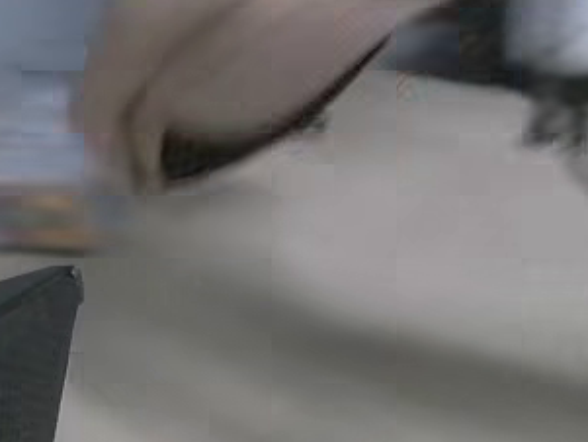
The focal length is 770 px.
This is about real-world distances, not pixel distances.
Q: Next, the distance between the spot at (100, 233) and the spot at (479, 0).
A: 13.7 inches
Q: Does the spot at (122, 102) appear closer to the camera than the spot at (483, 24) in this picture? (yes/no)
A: No
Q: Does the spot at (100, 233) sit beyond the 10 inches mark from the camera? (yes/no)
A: Yes
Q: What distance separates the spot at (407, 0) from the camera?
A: 12.6 inches
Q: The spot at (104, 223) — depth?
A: 22.2 inches
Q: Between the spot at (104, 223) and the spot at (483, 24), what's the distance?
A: 13.7 inches
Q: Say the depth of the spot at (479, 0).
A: 11.6 inches
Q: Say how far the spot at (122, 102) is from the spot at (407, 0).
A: 5.6 inches
